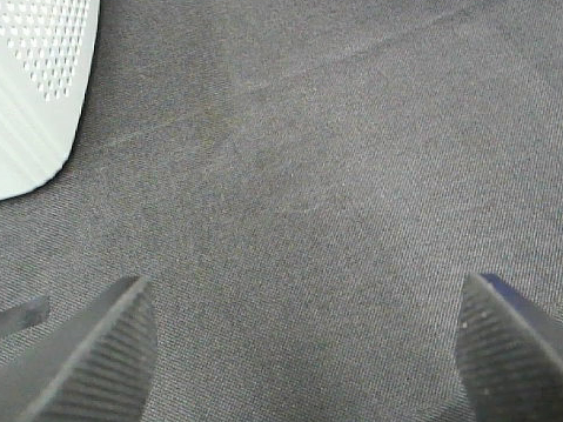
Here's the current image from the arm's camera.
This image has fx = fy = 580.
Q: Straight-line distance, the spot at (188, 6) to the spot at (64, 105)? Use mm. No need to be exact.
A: 149
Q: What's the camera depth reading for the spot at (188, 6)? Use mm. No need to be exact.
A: 493
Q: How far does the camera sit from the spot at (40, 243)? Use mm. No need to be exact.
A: 401
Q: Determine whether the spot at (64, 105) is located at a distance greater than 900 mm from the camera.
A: No
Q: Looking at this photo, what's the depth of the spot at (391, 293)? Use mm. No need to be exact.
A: 357
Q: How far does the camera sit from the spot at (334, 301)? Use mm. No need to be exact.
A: 358
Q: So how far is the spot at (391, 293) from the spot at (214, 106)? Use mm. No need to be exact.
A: 194
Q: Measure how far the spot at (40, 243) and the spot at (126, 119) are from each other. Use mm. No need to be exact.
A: 109
